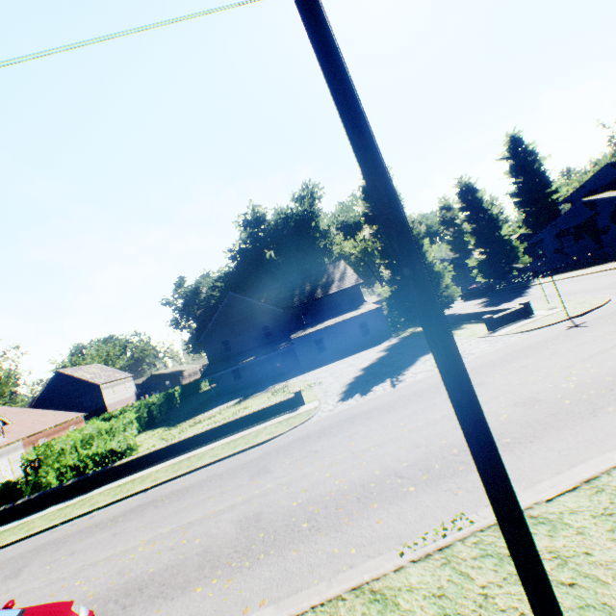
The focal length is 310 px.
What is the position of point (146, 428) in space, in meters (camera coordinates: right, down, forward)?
(-15.87, 11.89, 30.31)

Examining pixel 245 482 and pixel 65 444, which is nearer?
pixel 245 482

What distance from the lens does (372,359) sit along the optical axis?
2372 centimetres

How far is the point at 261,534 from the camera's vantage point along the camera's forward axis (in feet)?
22.8

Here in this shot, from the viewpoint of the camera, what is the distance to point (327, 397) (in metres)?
17.2

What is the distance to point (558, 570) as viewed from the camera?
3838 mm

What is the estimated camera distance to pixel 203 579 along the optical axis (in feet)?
20.3

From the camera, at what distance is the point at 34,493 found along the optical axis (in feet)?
53.1

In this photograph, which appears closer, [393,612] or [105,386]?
[393,612]

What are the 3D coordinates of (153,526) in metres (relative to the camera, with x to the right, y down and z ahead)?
(-4.64, 6.58, 9.25)

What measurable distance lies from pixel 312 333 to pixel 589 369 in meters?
24.5

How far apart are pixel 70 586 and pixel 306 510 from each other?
629 cm

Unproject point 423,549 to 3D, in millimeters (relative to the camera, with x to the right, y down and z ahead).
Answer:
(1833, 3810, 4867)

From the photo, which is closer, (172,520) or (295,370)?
(172,520)

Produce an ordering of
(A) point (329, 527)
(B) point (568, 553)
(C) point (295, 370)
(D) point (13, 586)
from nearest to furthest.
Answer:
(B) point (568, 553)
(A) point (329, 527)
(D) point (13, 586)
(C) point (295, 370)

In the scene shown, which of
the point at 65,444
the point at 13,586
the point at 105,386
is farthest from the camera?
the point at 105,386

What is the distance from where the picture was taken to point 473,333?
1975 cm

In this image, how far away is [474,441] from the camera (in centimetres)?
261

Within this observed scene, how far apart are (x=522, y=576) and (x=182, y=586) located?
6.58 m

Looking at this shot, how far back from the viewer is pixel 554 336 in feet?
43.1

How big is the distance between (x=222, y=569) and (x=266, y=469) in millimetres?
4167

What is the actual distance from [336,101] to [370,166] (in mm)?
709

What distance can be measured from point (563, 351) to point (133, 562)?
1480 centimetres
